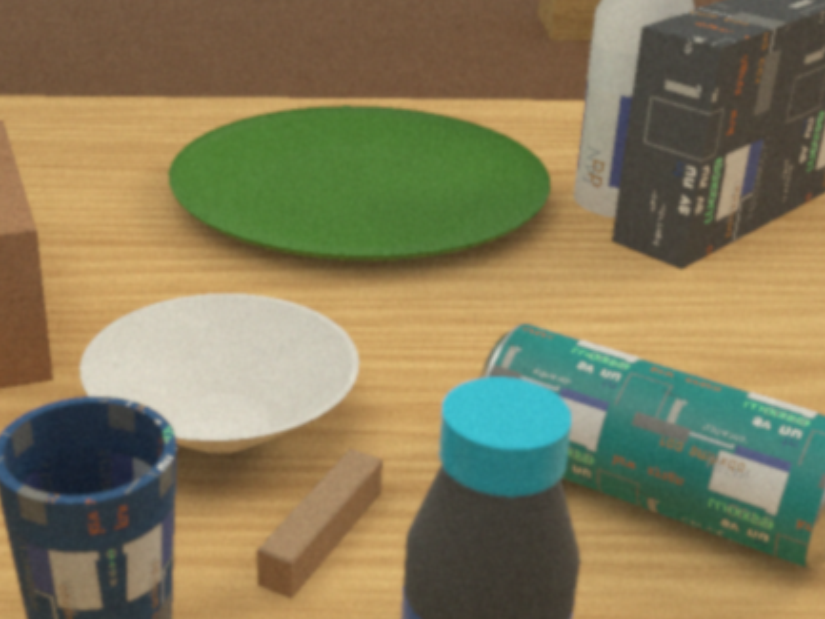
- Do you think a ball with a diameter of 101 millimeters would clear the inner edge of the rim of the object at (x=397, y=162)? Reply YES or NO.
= YES
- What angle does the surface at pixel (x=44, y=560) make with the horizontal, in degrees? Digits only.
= 86
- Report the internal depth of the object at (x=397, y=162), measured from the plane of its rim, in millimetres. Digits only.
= 14
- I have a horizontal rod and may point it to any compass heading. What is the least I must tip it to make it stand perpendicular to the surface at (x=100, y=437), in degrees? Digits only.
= 3
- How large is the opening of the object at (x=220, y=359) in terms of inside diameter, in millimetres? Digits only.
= 108
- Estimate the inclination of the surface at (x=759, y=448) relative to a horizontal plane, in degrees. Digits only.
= 39
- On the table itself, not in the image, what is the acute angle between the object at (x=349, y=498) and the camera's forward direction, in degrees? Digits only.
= 24
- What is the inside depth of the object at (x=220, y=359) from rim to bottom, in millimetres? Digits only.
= 30
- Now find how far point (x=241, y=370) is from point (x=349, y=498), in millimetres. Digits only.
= 108
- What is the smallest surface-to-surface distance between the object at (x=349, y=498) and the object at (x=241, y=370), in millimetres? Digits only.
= 17
